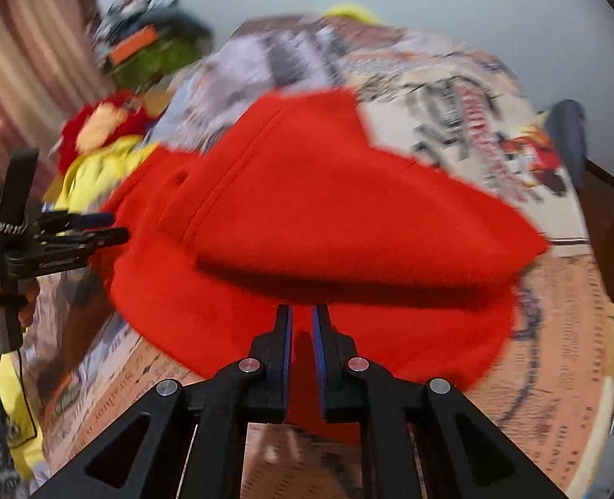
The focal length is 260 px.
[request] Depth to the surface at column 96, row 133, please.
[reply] around 44.8 centimeters
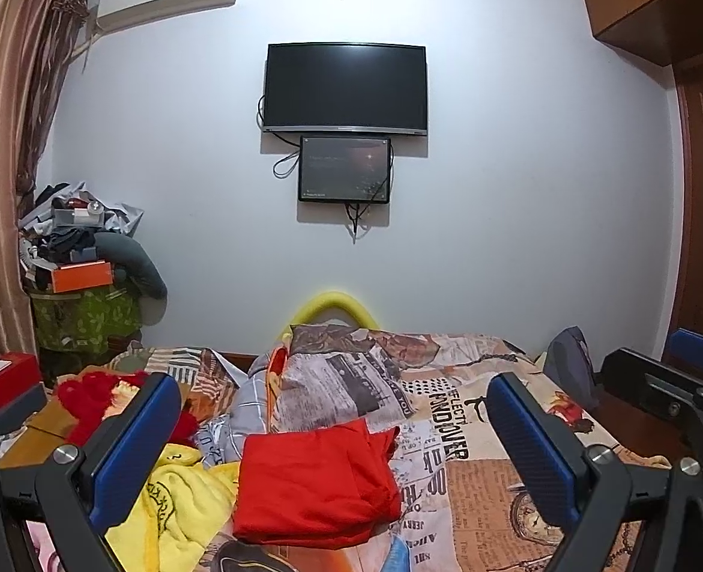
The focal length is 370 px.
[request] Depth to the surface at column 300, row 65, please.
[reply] around 143.9 centimeters
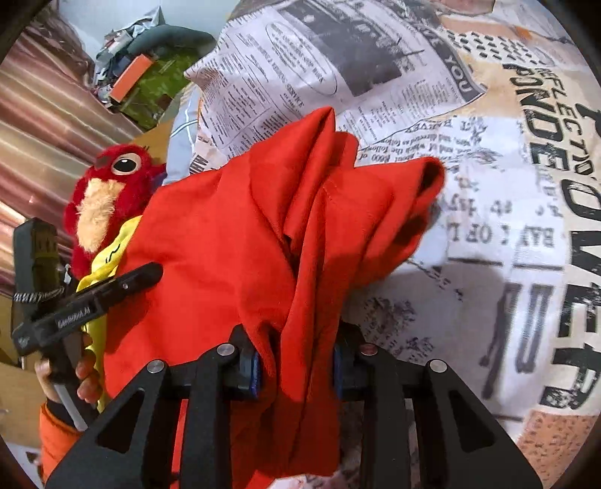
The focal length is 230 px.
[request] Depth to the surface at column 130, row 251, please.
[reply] around 17.1 centimeters
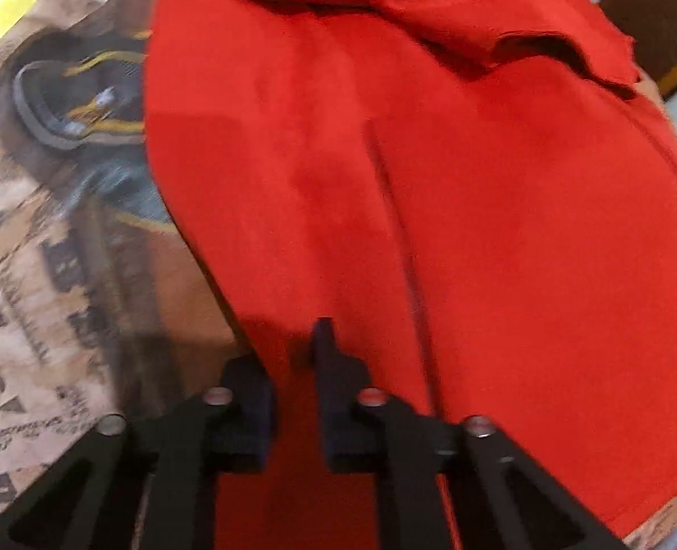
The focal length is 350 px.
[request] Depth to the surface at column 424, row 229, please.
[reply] around 13.3 centimeters
